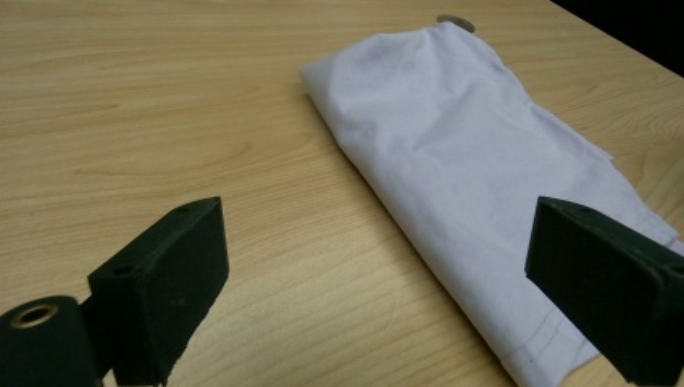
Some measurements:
### What is the distance between the camera and the spot at pixel (x=279, y=328)? [cm] No need to be exact.
The camera is separated from the spot at pixel (x=279, y=328) by 16 centimeters.

### Tell me if the spot at pixel (x=441, y=141) is beyond 11 centimeters from the camera.
yes

### I want to know how far the spot at pixel (x=296, y=226) is from the camera. [cm] No need to be exact.
From where the picture was taken, the spot at pixel (x=296, y=226) is about 20 centimeters away.

### Need depth of the spot at pixel (x=437, y=365) from the camera. [cm] No need to be exact.
The z-distance from the camera to the spot at pixel (x=437, y=365) is 16 centimeters.

